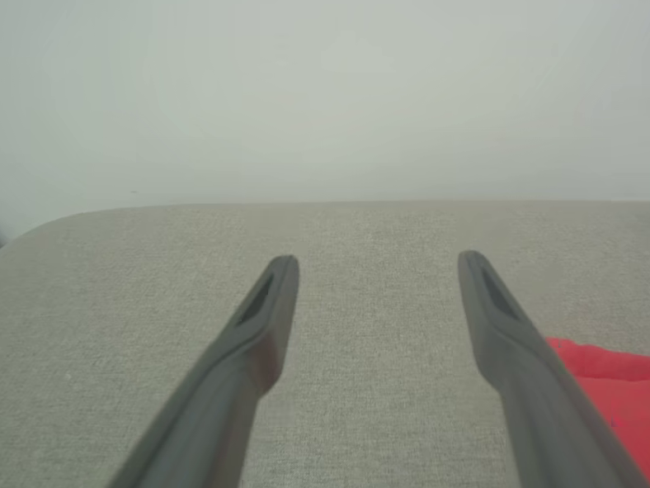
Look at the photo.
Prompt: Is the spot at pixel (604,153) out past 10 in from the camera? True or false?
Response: true

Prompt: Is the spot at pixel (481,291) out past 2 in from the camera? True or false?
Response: true

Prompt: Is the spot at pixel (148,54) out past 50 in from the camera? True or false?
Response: false

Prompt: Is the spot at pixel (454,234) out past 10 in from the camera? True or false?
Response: true

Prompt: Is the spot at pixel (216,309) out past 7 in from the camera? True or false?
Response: true

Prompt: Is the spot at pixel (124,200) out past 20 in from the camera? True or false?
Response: true

